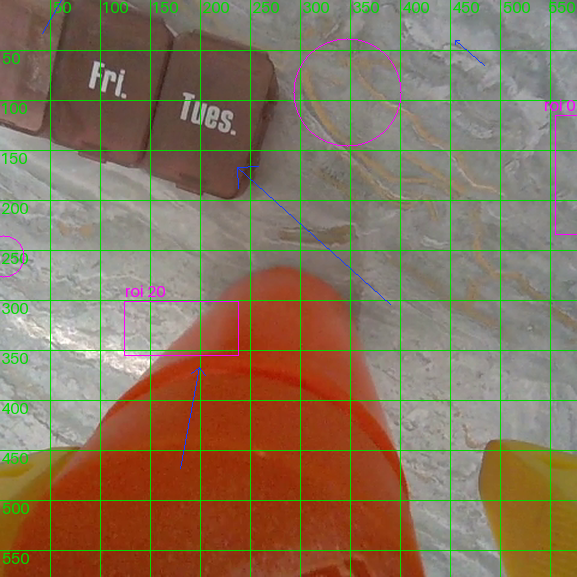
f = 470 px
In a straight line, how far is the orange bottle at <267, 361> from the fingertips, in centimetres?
The gap from the gripper tips to the orange bottle at <267, 361> is around 3.2 centimeters.
